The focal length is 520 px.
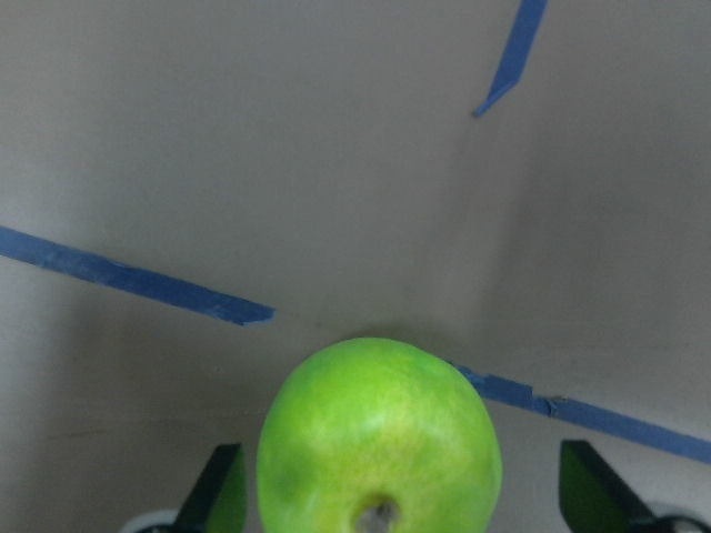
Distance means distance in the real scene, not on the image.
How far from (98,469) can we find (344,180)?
0.141m

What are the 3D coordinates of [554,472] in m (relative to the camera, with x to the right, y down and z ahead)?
(0.082, 0.085, 0.214)

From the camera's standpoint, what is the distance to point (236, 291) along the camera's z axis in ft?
0.632

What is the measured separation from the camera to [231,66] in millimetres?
190

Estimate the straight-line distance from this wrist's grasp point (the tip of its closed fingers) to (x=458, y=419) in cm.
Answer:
2.4

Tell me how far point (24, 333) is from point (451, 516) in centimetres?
16.1

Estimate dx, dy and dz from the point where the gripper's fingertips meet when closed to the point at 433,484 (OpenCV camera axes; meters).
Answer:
(0.012, 0.011, 0.004)

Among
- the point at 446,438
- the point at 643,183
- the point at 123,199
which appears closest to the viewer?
the point at 446,438

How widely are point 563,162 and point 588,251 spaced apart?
3.8cm

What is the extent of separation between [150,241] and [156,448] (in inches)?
3.03

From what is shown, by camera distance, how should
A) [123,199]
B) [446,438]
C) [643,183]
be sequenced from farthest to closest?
1. [643,183]
2. [123,199]
3. [446,438]

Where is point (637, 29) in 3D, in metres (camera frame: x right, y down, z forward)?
(0.115, -0.099, 0.212)

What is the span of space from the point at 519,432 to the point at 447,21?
0.168m

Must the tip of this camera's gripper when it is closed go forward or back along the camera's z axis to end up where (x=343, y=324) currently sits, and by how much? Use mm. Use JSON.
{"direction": "forward", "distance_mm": 39}

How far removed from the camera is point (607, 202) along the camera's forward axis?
0.213 m

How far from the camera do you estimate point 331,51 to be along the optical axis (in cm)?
19.7

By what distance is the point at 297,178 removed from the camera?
0.195 meters

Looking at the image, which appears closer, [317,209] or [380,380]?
[380,380]

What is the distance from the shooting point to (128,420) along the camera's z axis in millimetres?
190

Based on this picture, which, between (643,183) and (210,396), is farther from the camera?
(643,183)

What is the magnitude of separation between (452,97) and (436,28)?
0.092 feet

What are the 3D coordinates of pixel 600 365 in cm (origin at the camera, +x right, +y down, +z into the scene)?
(10.1, 4.1, 21.5)

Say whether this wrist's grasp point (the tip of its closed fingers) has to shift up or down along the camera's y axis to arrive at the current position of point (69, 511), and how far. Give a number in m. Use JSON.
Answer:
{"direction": "down", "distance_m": 0.033}

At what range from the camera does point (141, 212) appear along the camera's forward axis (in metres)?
0.188

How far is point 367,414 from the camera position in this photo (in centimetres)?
16.5

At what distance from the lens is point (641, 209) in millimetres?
214
